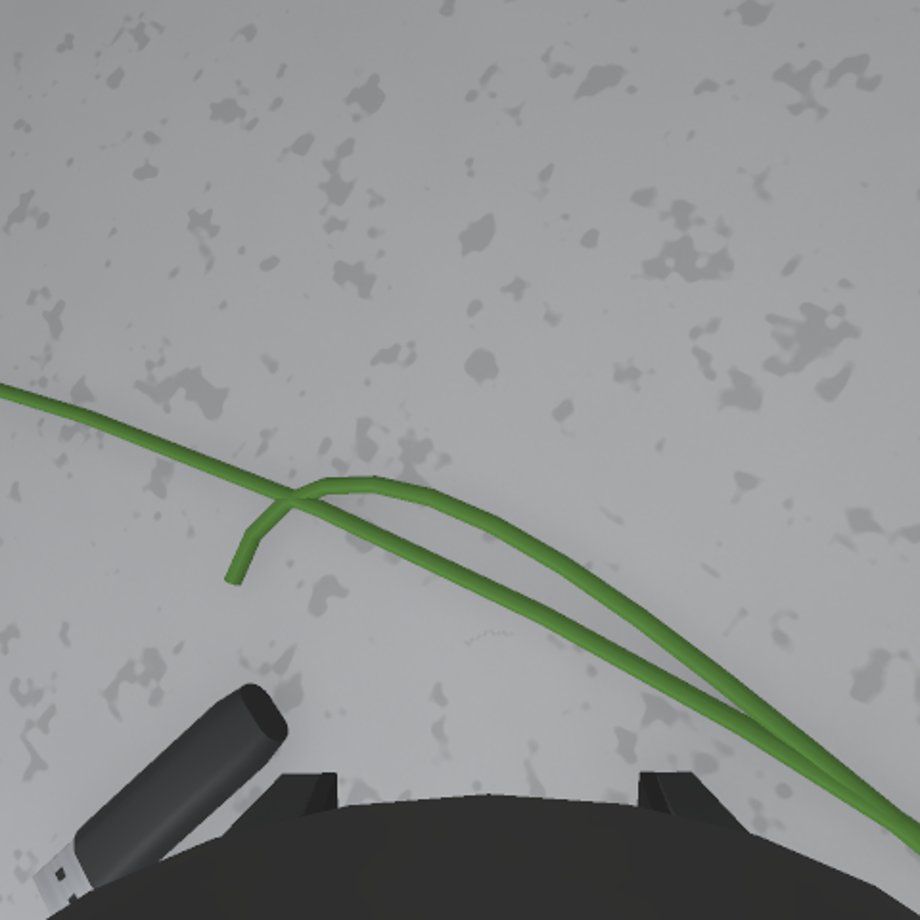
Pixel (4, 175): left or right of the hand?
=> Left.
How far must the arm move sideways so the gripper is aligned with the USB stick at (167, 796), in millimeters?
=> 56 mm left.
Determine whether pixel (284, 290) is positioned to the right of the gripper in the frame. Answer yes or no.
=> No.
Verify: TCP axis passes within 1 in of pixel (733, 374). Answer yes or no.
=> No.
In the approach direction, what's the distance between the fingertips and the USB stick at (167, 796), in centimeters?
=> 1.5 cm.
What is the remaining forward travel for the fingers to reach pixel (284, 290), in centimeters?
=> 5.1 cm.
